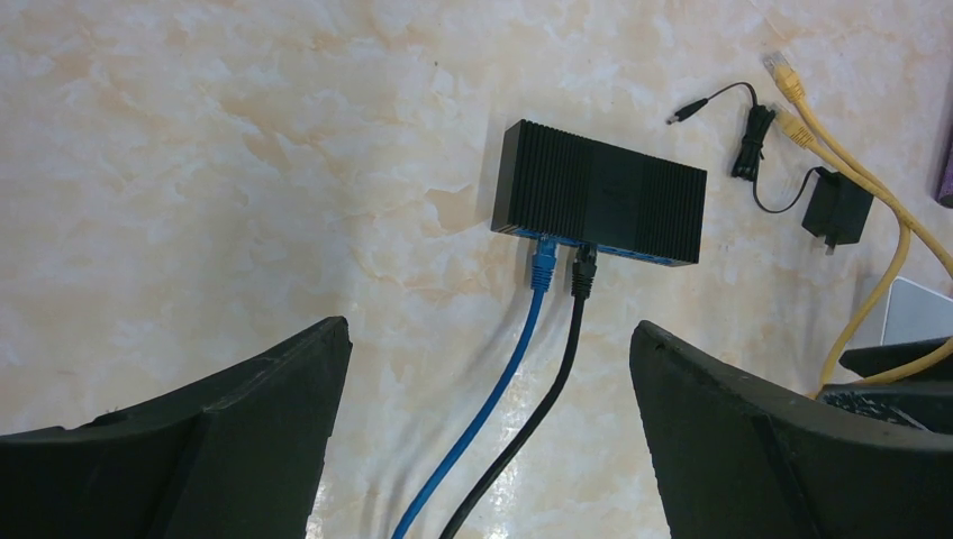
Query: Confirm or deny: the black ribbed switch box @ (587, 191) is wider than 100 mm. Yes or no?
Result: no
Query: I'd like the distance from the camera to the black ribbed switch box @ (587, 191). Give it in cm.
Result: approx. 30.1 cm
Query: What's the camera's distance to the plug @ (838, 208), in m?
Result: approx. 0.374 m
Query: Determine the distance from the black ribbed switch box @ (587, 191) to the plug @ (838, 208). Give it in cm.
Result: approx. 22.4 cm
